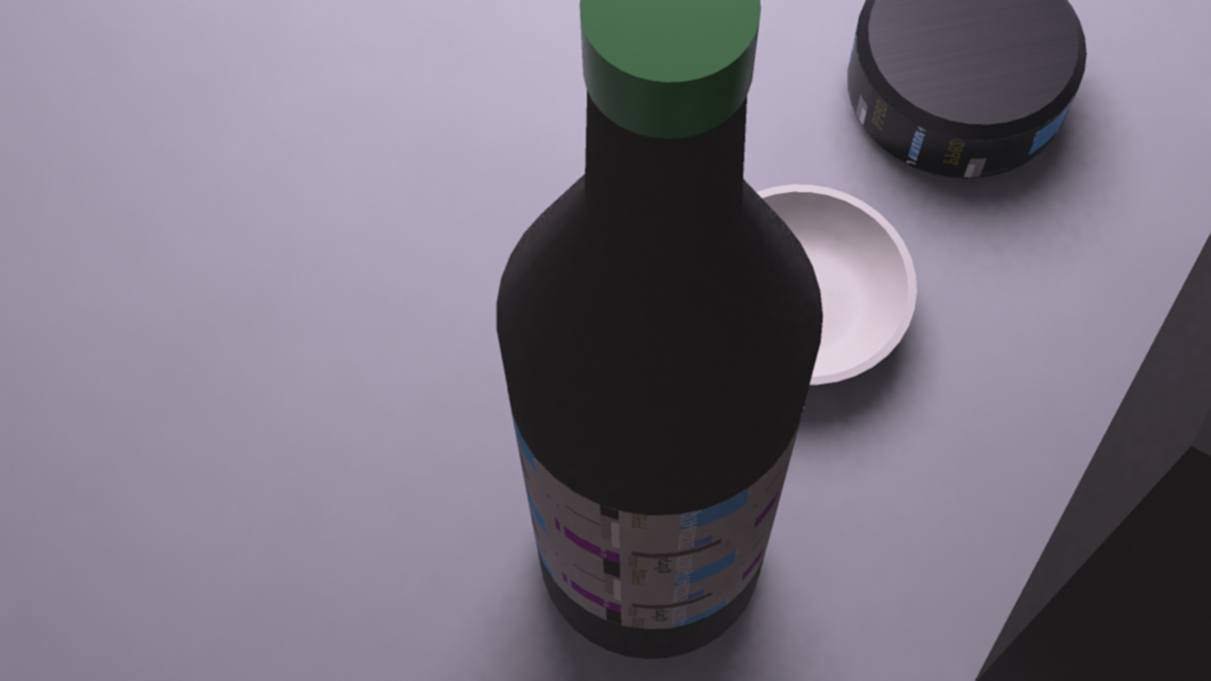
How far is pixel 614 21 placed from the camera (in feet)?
0.839

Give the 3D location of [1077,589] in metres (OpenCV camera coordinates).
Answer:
(0.121, 0.064, 0.398)

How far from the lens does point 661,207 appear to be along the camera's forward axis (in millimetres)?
288

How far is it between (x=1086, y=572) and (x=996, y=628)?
5.37 inches

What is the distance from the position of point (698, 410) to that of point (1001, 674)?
0.201 metres

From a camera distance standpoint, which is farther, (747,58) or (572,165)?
(572,165)

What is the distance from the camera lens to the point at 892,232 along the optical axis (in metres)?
0.559

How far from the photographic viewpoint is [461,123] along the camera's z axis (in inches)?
23.74

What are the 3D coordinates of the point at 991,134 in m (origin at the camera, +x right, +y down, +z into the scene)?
(0.139, -0.074, 0.559)

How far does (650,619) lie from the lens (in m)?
0.468

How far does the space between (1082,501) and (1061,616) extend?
2.83 inches

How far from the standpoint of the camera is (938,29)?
1.888 feet

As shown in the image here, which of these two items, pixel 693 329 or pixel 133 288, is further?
pixel 133 288

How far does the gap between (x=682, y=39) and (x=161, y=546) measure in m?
0.346

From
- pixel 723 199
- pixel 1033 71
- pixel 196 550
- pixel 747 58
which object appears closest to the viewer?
pixel 747 58

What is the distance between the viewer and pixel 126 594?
526mm

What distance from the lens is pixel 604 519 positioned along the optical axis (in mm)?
389

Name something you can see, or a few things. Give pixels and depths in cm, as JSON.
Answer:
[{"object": "can", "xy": [965, 80], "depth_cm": 56.6}]
